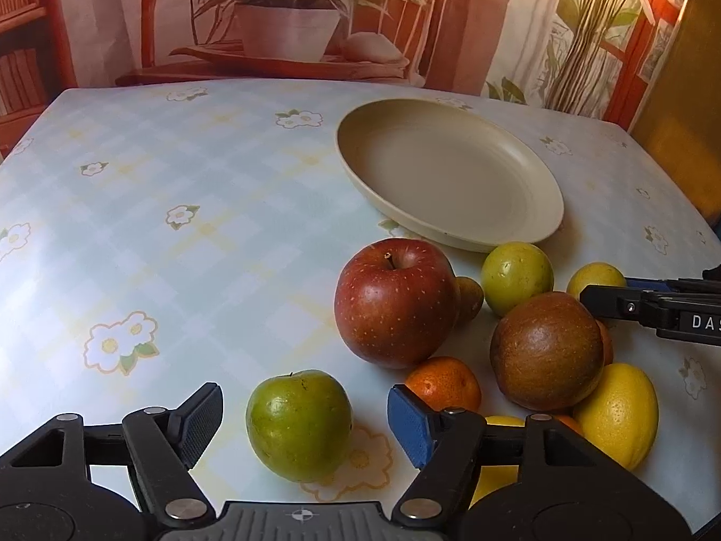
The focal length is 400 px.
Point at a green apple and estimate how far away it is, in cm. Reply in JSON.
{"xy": [299, 426], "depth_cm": 12.4}
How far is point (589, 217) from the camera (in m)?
0.293
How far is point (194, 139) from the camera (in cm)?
31.0
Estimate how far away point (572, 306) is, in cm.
16.2
